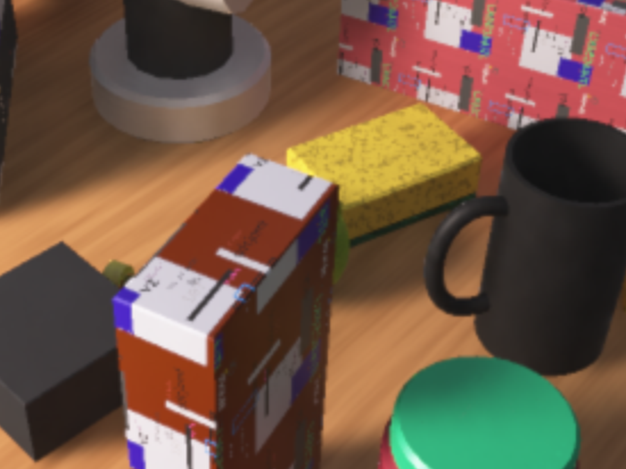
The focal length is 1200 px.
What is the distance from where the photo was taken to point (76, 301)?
23.50 inches

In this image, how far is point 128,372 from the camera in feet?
1.370

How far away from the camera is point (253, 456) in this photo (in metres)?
0.461

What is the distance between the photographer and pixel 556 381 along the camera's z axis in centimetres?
63.0

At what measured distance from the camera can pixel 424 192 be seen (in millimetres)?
705
